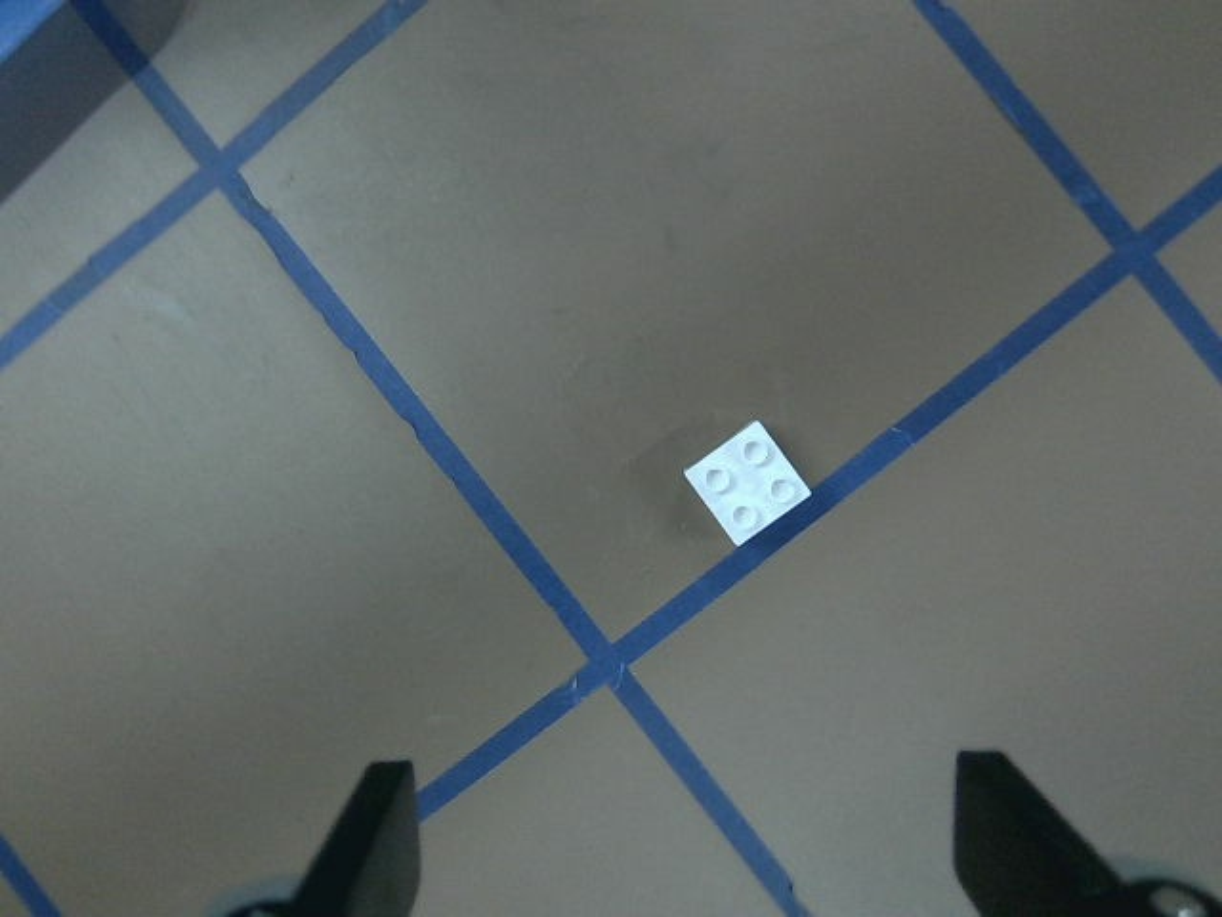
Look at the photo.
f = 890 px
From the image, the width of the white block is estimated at 1.3 inches.
